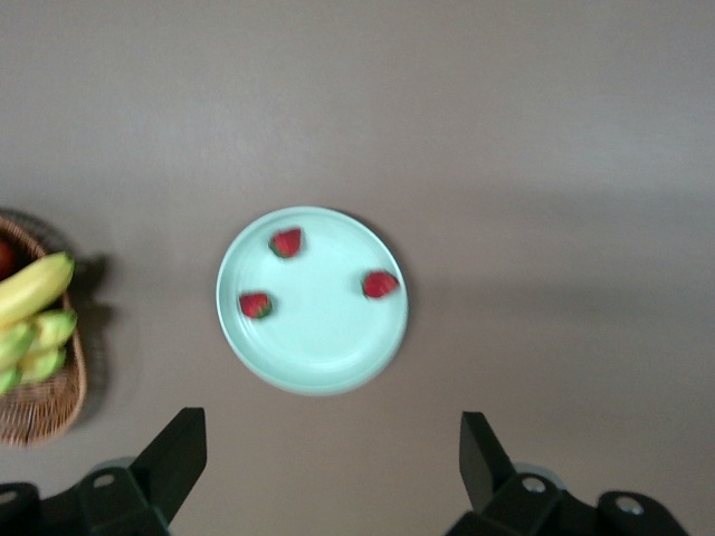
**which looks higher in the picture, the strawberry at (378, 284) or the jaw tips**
The strawberry at (378, 284).

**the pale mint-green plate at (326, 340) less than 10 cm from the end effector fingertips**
No.

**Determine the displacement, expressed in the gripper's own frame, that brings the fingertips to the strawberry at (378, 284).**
1.1 in right, 1.1 in up, 10.8 in forward.

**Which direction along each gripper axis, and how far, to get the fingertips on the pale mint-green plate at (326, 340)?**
1.1 in left, 1.5 in down, 12.2 in forward.

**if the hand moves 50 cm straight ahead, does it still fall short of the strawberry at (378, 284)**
No.

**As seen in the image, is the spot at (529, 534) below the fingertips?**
Yes.

